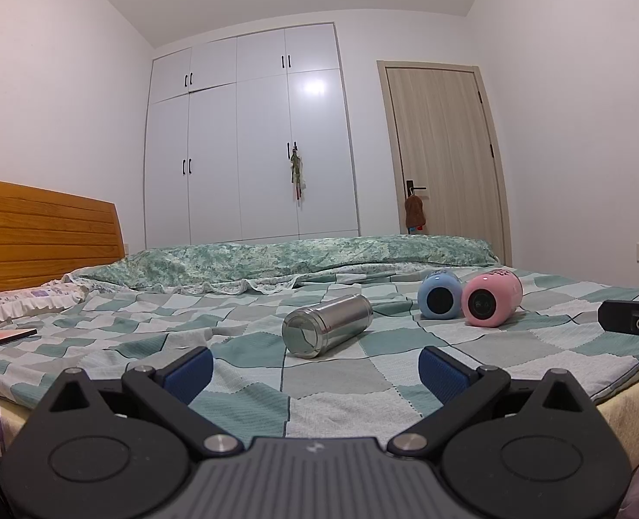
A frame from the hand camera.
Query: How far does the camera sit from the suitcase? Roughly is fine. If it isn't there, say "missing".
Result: missing
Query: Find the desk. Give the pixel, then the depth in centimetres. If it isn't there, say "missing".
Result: missing
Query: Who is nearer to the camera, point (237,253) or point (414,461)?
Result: point (414,461)
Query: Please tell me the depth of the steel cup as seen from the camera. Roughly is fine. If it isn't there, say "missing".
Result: 40 centimetres
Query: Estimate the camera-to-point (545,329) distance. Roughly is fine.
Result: 35 centimetres
